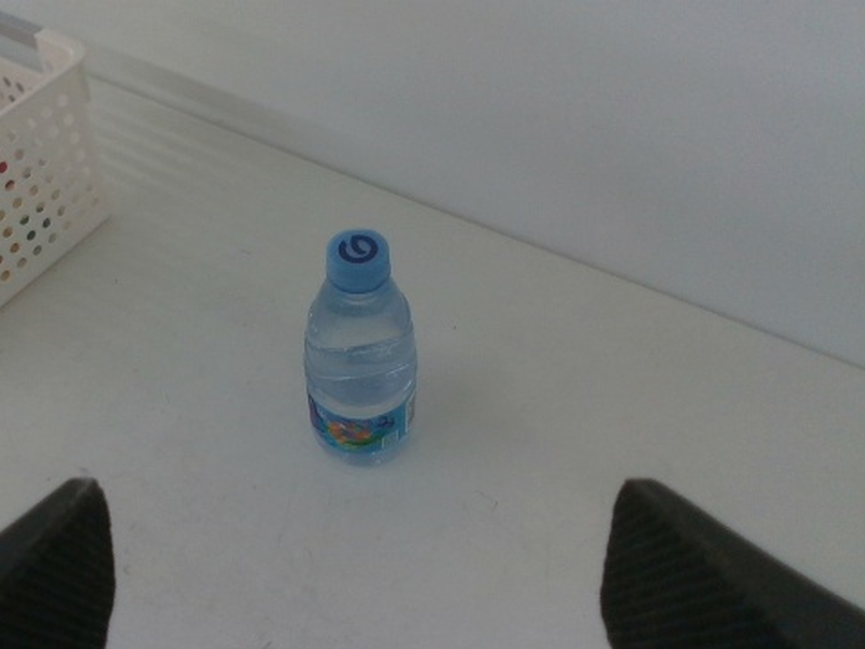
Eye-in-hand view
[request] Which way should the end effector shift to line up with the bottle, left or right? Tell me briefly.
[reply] Going by the photo, right.
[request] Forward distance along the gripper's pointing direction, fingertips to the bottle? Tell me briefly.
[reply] Approximately 0.293 meters.
